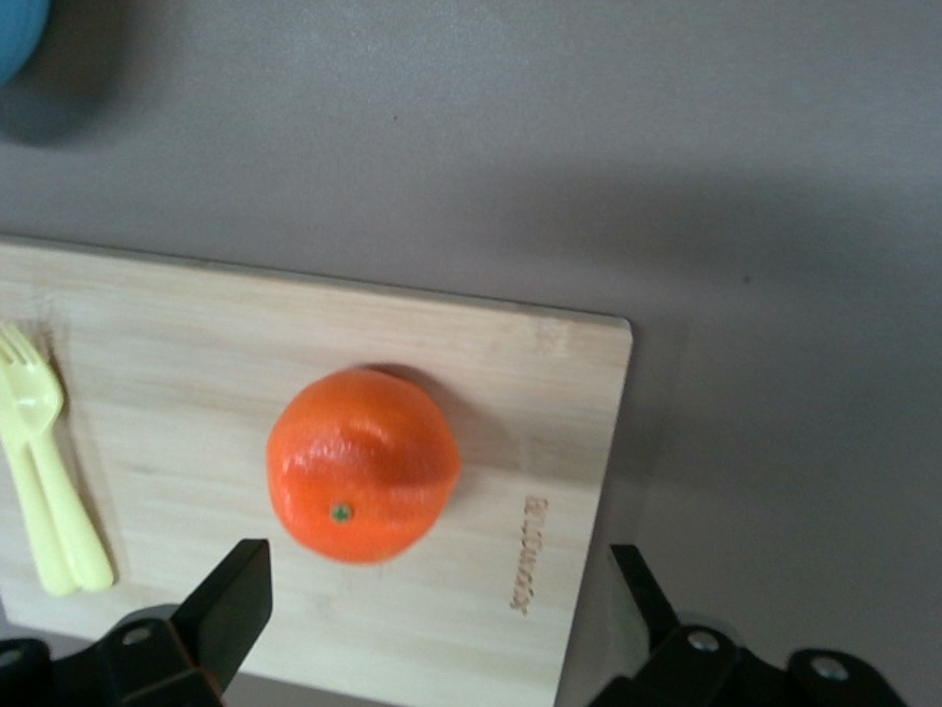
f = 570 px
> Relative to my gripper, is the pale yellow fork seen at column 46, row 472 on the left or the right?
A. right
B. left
B
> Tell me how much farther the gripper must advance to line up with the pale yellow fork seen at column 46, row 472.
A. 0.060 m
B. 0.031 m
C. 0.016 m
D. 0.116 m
D
